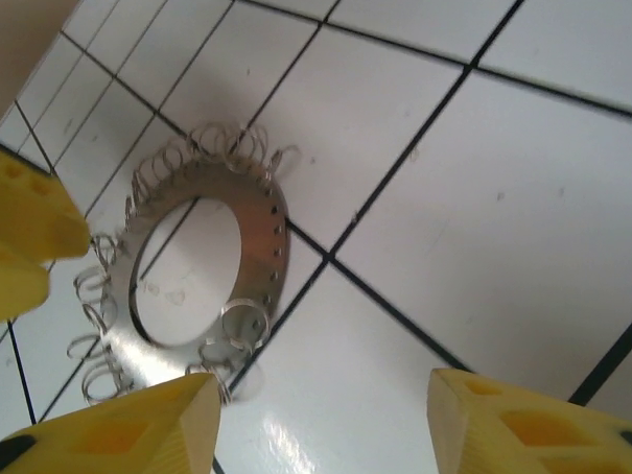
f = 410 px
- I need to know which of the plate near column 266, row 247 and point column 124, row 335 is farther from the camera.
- Point column 124, row 335
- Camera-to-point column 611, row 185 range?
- Approx. 132 millimeters
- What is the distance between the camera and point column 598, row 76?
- Approx. 145 millimeters
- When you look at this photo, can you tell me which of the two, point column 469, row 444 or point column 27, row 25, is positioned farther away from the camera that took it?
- Point column 27, row 25
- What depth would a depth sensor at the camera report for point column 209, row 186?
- Approx. 237 millimeters
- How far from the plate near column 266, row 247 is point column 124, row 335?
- Approx. 108 millimeters
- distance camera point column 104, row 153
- Approx. 323 millimeters
